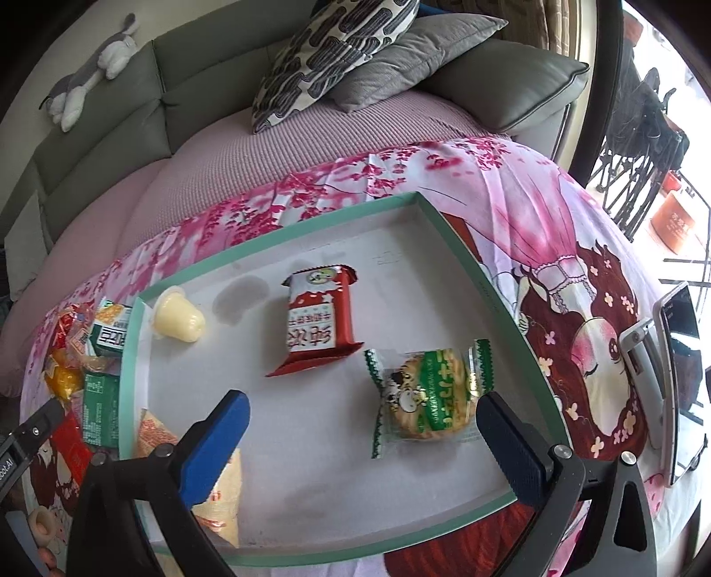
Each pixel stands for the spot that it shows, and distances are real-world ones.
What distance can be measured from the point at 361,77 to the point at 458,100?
0.621 feet

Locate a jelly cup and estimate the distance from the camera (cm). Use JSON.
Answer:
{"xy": [178, 318], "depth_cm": 18.2}

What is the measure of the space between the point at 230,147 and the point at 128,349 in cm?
38.8

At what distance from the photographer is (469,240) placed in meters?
0.22

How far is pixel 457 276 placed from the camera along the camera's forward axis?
19.2 centimetres

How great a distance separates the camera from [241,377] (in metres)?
0.18

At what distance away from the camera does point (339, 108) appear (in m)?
0.39

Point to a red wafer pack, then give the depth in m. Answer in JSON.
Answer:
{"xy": [320, 322], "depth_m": 0.165}

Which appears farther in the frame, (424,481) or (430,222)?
(430,222)

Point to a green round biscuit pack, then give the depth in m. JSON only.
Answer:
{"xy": [427, 400], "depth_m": 0.136}

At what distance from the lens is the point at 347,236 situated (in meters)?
0.23

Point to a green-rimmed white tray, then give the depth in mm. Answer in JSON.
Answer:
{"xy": [427, 209], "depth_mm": 213}

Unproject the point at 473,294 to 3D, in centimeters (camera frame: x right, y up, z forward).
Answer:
(7.9, 1.2, 17.9)

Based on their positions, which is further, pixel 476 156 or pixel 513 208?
pixel 476 156

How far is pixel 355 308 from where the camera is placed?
19.7cm

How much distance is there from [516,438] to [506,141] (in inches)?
16.80

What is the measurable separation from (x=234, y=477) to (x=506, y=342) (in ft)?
0.62

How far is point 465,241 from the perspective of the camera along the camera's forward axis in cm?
22.1

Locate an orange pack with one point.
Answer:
(222, 484)

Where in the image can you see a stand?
(649, 388)

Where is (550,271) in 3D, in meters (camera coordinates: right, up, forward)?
(0.161, 0.035, 0.190)

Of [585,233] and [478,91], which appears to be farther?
[478,91]

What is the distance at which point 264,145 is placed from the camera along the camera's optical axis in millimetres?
363
